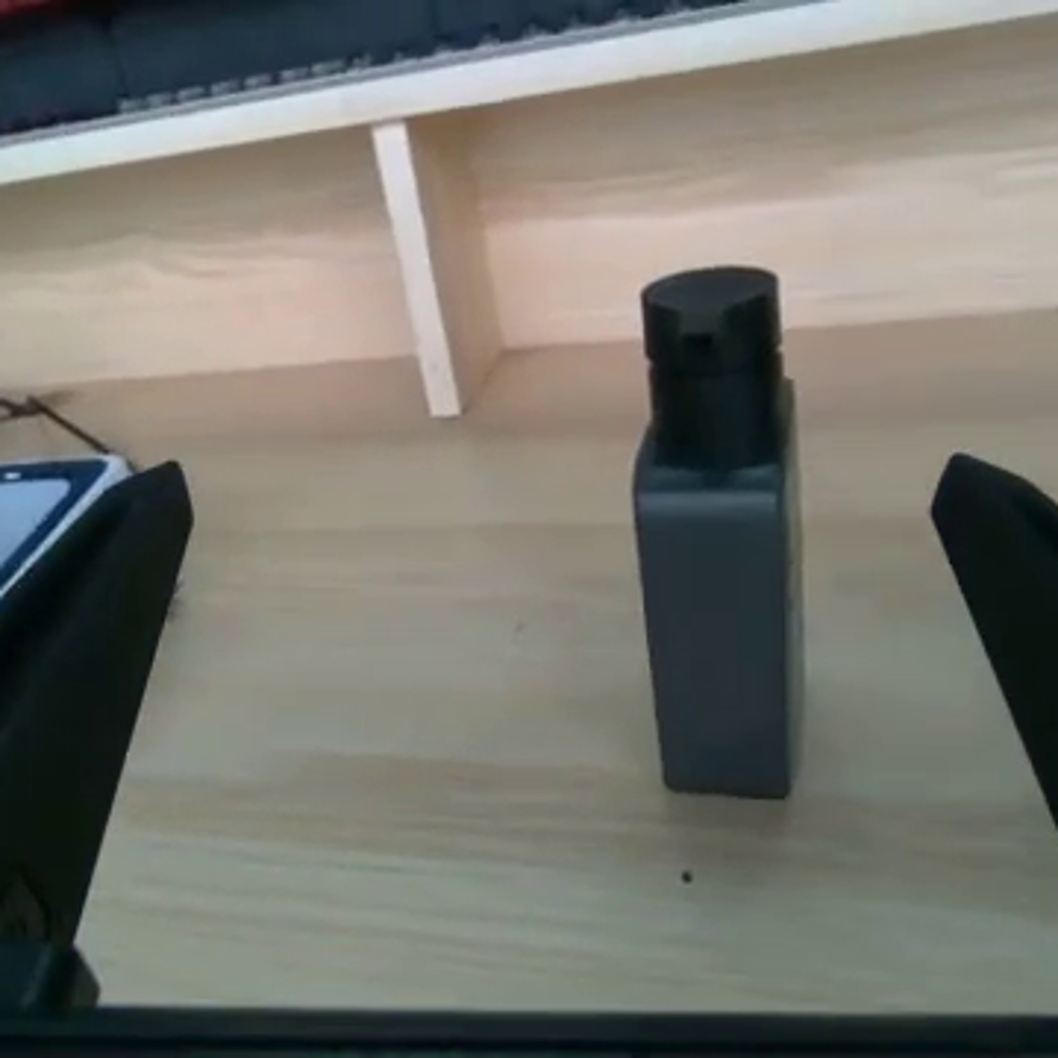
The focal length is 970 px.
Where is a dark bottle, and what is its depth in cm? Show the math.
Location: (715, 471)
Endpoints: (639, 536), (797, 531)
Size in pixels = √((797 - 639)² + (536 - 531)²) = 158 px
Actual size ≈ 3.5 cm
Distance = focal length × actual size / size in pixels = 970 × 3.5 / 158 = 21.5 cm
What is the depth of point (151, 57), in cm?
215.9
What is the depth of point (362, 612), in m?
0.38
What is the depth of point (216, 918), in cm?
26.9
